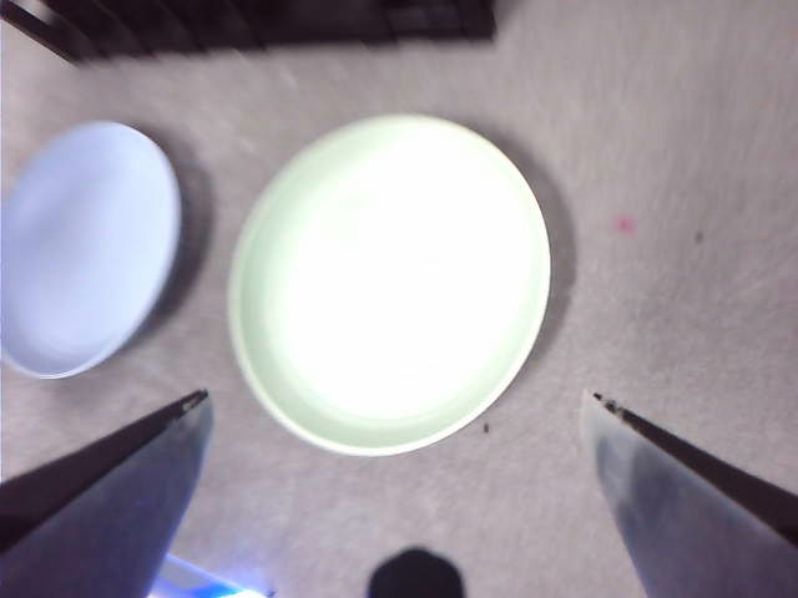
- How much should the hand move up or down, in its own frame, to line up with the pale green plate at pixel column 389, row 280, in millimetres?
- 45 millimetres down
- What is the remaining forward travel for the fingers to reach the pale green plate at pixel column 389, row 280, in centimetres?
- 21.4 centimetres
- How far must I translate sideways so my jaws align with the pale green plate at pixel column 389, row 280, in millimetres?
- 11 millimetres left
